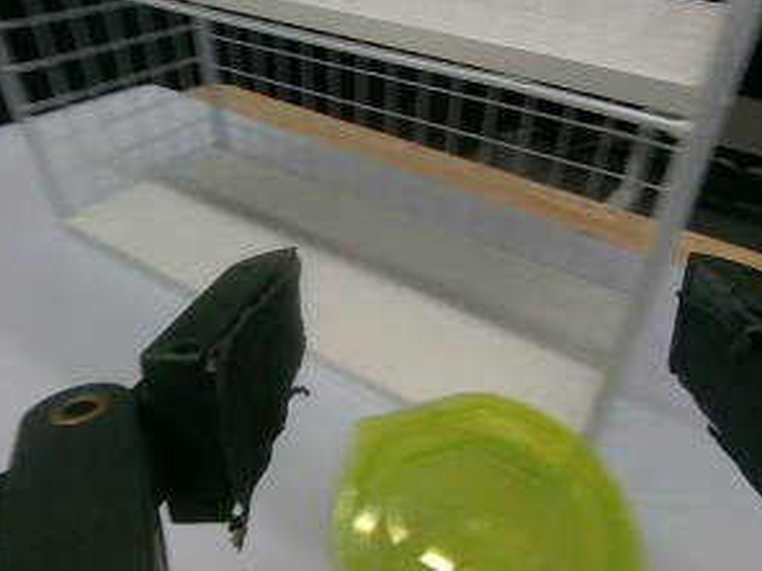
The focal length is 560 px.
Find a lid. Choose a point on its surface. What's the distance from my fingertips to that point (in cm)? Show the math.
Where the fingertips would meet: pixel (475, 294), depth ≈ 11.2 cm
Lid: pixel (485, 487), depth ≈ 20.9 cm
Ahead = object depth - fingertip depth = 20.9 - 11.2 = 9.7 cm
Right of the fingertips ≈ 1.1 cm
Down from the fingertips ≈ 7.8 cm
Total distance = sqrt(ahead^2 + right^2 + down^2) = sqrt(9.7^2 + 1.1^2 + 7.8^2) = 12.5 cm
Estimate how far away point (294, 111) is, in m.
0.676
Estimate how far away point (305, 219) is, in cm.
43.1
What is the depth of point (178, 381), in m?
0.066
